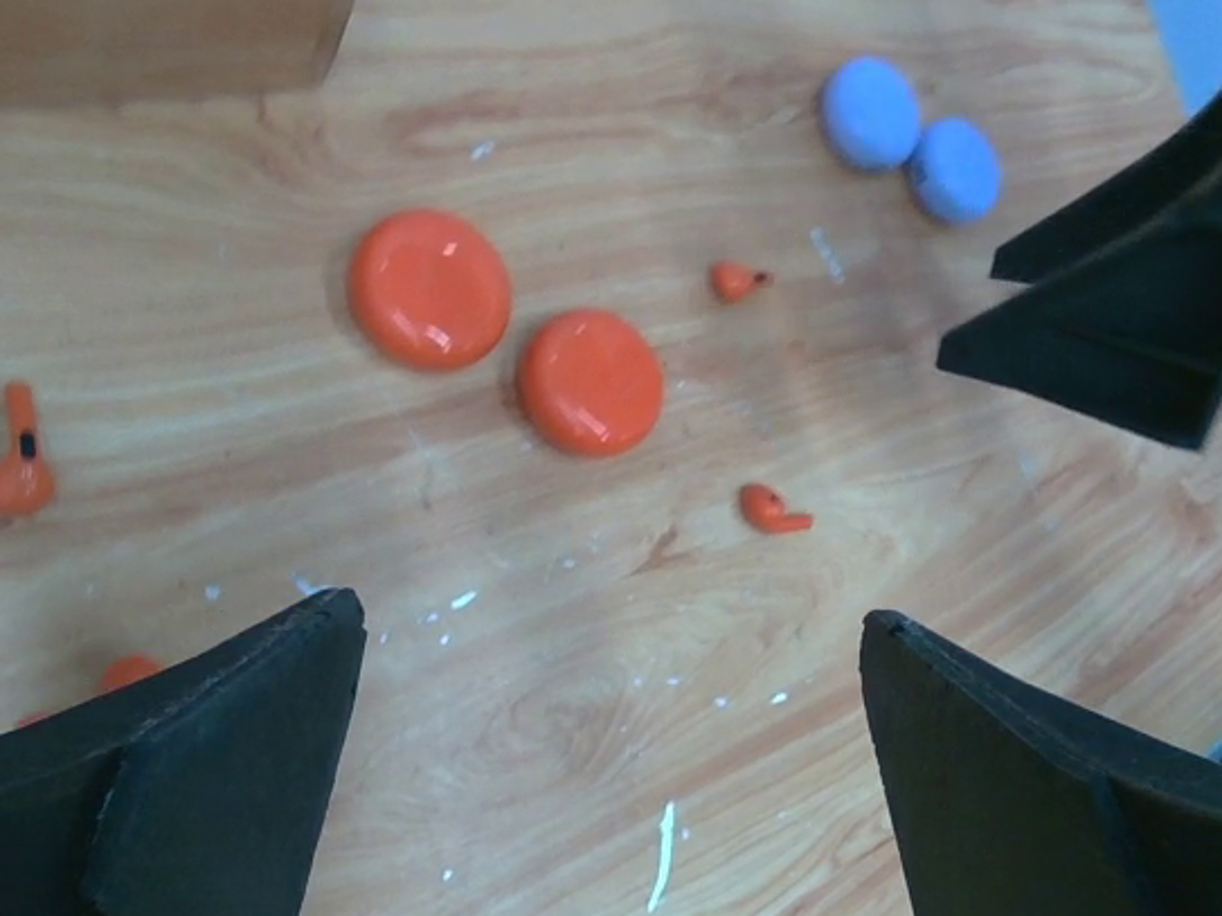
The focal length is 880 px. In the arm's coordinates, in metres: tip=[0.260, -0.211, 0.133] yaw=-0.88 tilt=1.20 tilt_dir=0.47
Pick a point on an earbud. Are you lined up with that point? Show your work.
Earbud: pixel (16, 482)
Spot straight below the gripper: (398, 670)
Error right in the image ~ -0.099 m
Error up in the image ~ 0.037 m
Image right, in the arm's axes = (cos(yaw), sin(yaw)) = (cos(-0.88), sin(-0.88)) = (0.637, -0.771)
Image up, in the arm's axes = (-sin(yaw), cos(yaw)) = (0.771, 0.637)
Move = error right * image right + error up * image up = -0.099 * (0.637, -0.771) + 0.037 * (0.771, 0.637) = (-0.035, 0.100) m
New position = tip + move = (0.260, -0.211) + (-0.035, 0.100) = (0.225, -0.111) m
Length of the move = sqrt((-0.035)**2 + 0.100**2) = 0.106 m
Lined up (within 0.02 m)? 0.106 >= 0.02, so no
